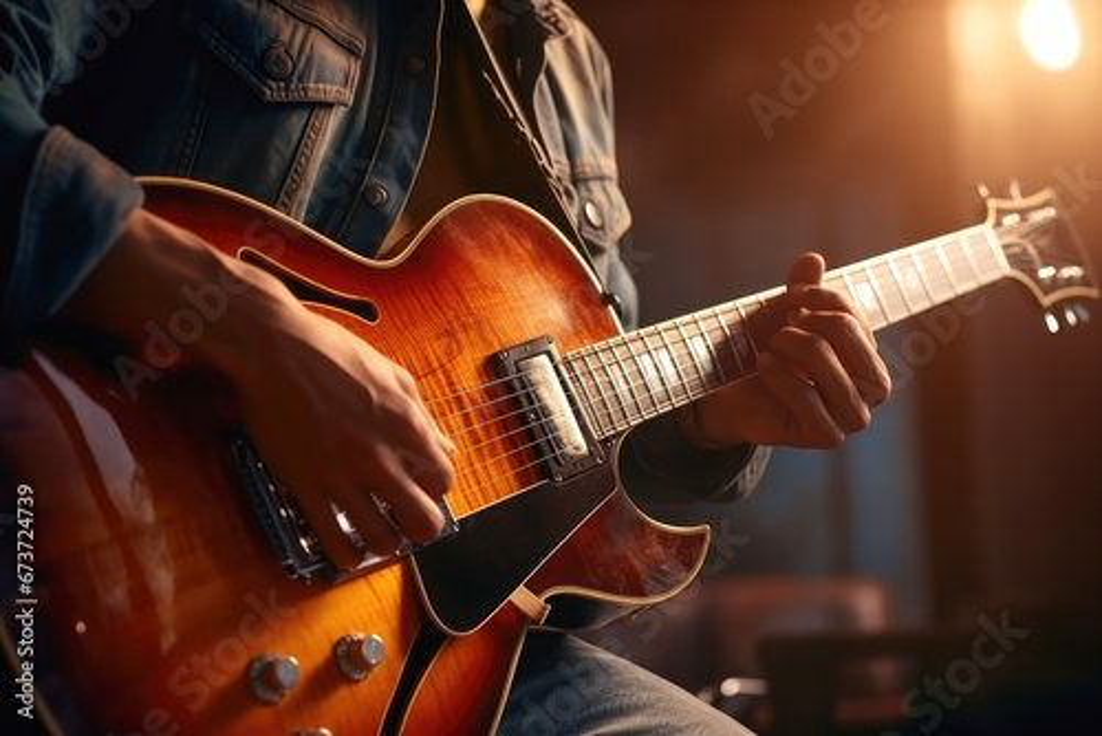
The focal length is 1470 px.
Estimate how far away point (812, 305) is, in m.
1.06
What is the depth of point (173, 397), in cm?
76.8
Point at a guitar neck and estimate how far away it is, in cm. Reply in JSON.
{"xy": [757, 318], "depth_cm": 107.4}
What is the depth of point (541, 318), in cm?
95.2
